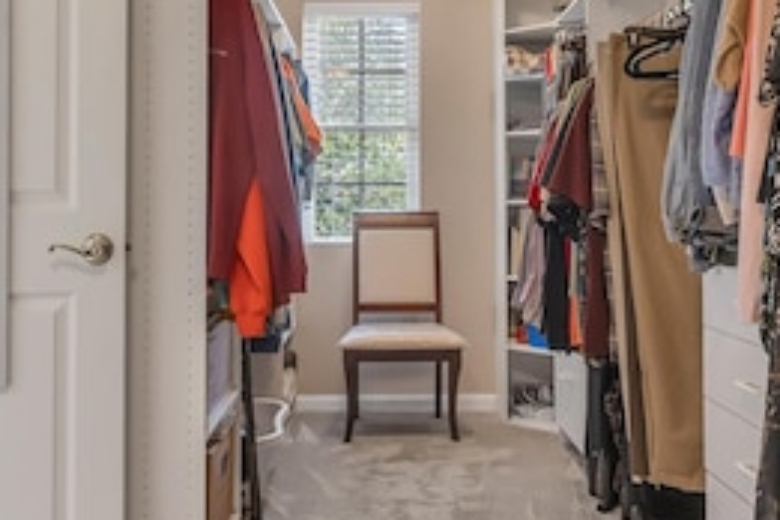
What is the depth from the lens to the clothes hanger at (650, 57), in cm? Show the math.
Opposite edges: (626, 54), (681, 54)
Actual span across the line of sight ~ 13.8 cm
Span in the image = 681 - 626 = 55 px
Focal length ~ 890 px
Depth = focal length * actual span / span in the image = 890 * 13.8 / 55 = 223.3 cm
